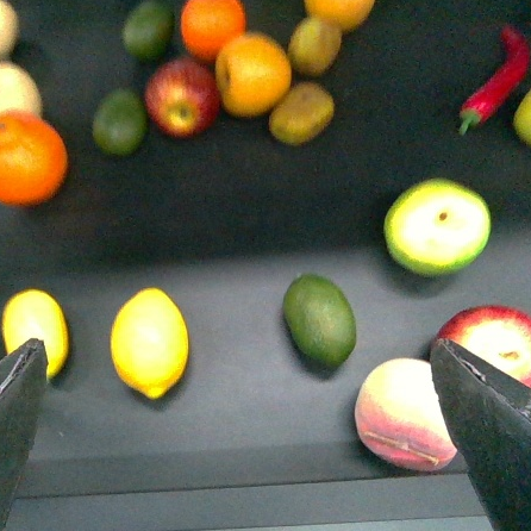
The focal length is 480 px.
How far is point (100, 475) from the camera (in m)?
0.393
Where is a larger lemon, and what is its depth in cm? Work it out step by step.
Position in the image: (149, 341)
Endpoints: (119, 312), (182, 375)
Size in pixels = √((182 - 119)² + (375 - 312)²) = 89 px
Real size ≈ 7.5 cm
Distance = focal length × real size / size in pixels = 480 × 7.5 / 89 = 40.4 cm
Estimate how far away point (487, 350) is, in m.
0.353
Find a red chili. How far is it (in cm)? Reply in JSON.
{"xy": [494, 77], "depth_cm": 53.0}
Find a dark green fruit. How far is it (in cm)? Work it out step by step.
Position in the image: (319, 316)
Endpoints: (298, 276), (342, 364)
Size in pixels = √((342 - 298)² + (364 - 276)²) = 98 px
Real size ≈ 8.4 cm
Distance = focal length × real size / size in pixels = 480 × 8.4 / 98 = 41.1 cm
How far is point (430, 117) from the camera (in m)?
0.533
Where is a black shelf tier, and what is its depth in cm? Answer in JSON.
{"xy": [233, 235], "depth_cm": 48.7}
